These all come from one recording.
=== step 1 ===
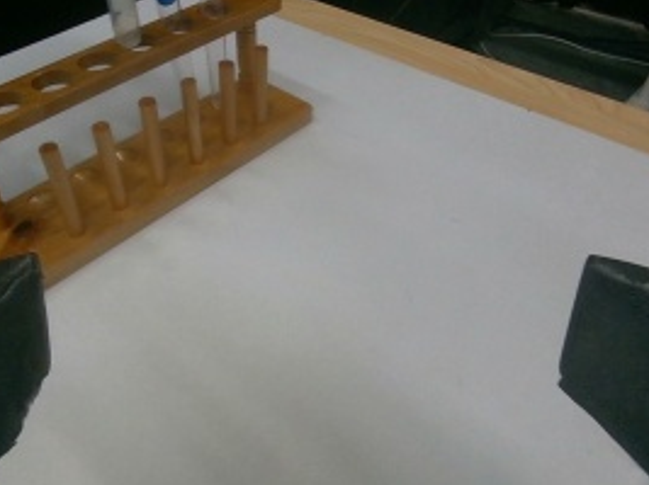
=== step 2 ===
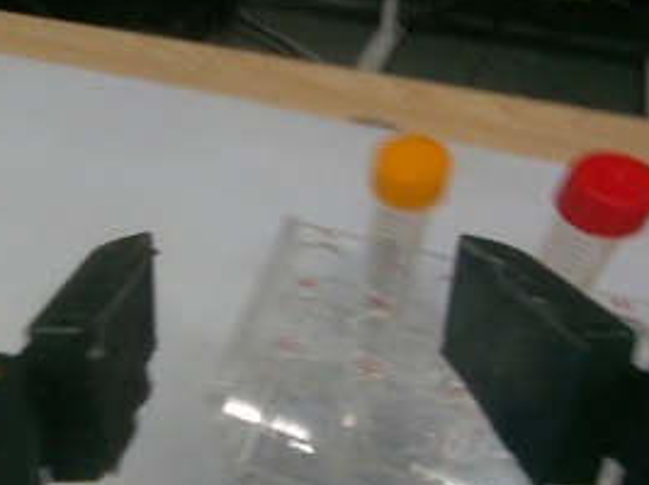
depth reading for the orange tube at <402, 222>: 15.2 centimetres.
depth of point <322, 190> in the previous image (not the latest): 35.0 centimetres.
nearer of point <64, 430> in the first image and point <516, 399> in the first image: Point <64, 430> in the first image.
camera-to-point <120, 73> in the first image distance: 28.0 centimetres.
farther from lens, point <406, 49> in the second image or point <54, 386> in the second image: Point <406, 49> in the second image.
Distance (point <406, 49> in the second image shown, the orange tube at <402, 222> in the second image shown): 162.8 centimetres.
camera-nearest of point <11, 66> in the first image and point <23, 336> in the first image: Point <23, 336> in the first image.
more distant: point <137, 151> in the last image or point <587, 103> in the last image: Point <587, 103> in the last image.
